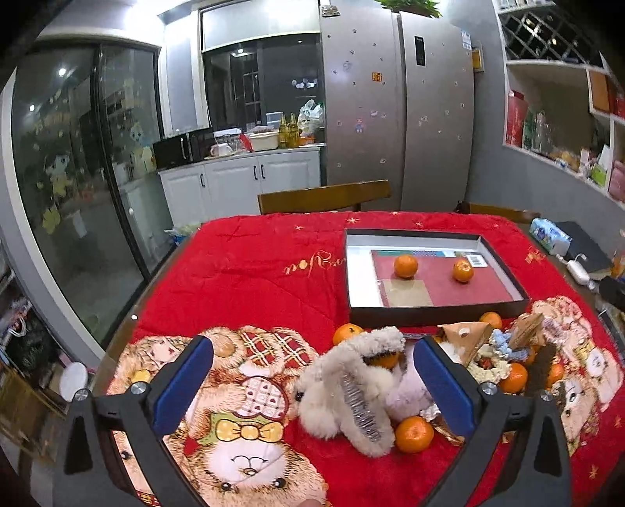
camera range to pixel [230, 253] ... 19.1 in
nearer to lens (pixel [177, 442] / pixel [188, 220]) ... pixel [177, 442]
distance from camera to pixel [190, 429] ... 7.7 in
